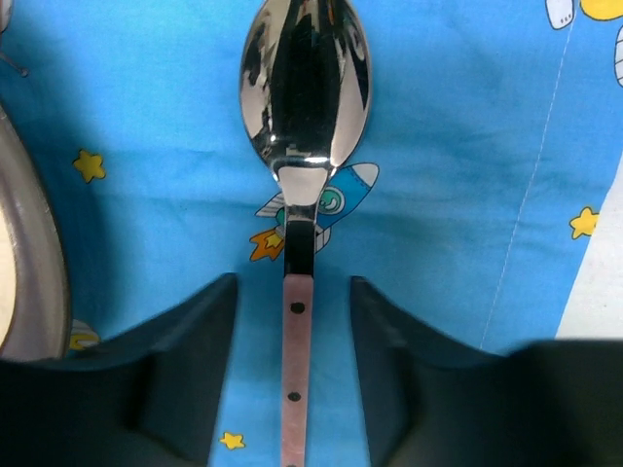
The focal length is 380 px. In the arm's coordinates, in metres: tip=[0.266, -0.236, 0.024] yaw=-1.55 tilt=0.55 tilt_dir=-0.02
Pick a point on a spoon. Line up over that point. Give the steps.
Spoon: pixel (305, 97)
Where the gripper would land: (293, 282)
Gap right in the image ≈ 0.004 m
Gap up in the image ≈ 0.068 m
Image right, in the arm's axes = (cos(yaw), sin(yaw)) = (cos(-1.55), sin(-1.55)) = (0.021, -1.000)
Image up, in the arm's axes = (-sin(yaw), cos(yaw)) = (1.000, 0.021)
Move = gap right * image right + gap up * image up = 0.004 * (0.021, -1.000) + 0.068 * (1.000, 0.021) = (0.068, -0.003) m
Goal = tip + move = (0.266, -0.236) + (0.068, -0.003) = (0.334, -0.239) m
Length of the move = sqrt(0.068^2 + (-0.003)^2) = 0.068 m
Lined up before moving (within 0.02 m)? 0.068 >= 0.02, so no
